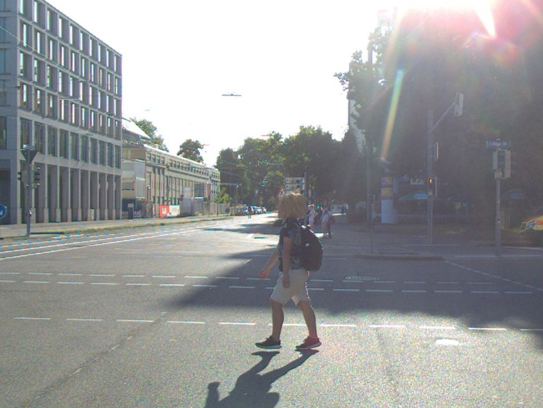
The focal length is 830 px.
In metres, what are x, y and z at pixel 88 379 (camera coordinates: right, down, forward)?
(-1.67, 1.54, 7.86)

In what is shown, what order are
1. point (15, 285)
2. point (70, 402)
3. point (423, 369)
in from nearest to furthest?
point (70, 402), point (423, 369), point (15, 285)

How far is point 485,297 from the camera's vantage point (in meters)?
15.1

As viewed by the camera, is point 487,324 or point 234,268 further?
point 234,268

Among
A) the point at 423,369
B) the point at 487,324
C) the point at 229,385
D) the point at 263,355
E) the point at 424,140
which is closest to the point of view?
the point at 229,385

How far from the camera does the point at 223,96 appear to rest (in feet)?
186

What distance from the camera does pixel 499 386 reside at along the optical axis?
24.4 ft

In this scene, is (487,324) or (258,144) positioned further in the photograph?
(258,144)

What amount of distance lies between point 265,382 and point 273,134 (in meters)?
72.1

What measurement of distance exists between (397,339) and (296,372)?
2.44 m

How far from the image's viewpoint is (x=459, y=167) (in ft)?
151

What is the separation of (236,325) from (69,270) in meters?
9.85

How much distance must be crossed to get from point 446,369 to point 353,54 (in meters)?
45.5

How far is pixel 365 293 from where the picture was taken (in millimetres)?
15682

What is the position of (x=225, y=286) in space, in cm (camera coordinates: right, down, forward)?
(-91, 156, 1672)

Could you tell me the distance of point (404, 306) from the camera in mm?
13589

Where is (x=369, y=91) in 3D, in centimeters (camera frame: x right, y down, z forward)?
(562, -618, 4745)

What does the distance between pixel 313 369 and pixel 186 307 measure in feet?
17.5

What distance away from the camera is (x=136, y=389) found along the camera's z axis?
7.41 meters

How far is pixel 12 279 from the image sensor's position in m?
17.6

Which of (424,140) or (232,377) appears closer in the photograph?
(232,377)

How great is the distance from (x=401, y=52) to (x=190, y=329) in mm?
42394

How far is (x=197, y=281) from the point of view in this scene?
692 inches
